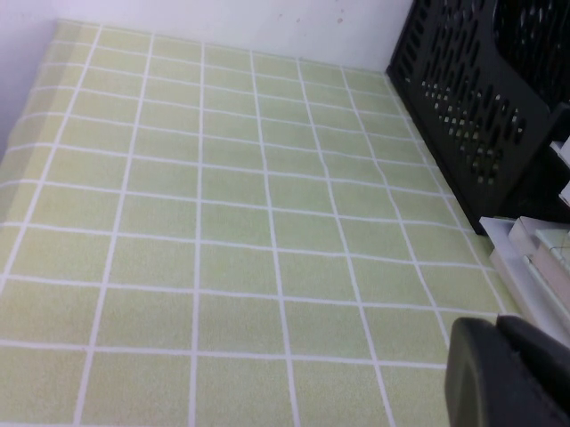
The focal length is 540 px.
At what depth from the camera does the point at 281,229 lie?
37.1 centimetres

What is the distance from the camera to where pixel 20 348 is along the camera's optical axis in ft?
0.85

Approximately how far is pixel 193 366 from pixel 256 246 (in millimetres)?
101

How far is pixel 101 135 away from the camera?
408 millimetres

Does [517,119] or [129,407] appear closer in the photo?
[129,407]

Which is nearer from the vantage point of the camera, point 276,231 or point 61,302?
point 61,302

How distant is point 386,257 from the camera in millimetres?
373

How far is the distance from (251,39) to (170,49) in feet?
0.30

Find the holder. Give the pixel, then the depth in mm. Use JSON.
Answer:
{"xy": [482, 98], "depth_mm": 437}

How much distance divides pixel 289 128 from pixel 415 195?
0.414 feet

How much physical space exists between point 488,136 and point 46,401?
34.8 centimetres

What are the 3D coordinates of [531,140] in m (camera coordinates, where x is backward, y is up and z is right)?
(-0.374, 0.053, 0.167)

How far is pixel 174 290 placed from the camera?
307 millimetres

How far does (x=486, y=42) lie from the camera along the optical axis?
1.439 ft

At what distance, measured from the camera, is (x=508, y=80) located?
1.337 feet

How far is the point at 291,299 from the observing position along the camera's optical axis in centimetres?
32.2

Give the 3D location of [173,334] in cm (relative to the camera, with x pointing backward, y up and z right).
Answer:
(-28.4, -6.0, -5.9)

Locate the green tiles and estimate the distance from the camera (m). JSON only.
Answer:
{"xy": [223, 223], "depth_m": 0.362}

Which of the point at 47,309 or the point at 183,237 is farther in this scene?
the point at 183,237
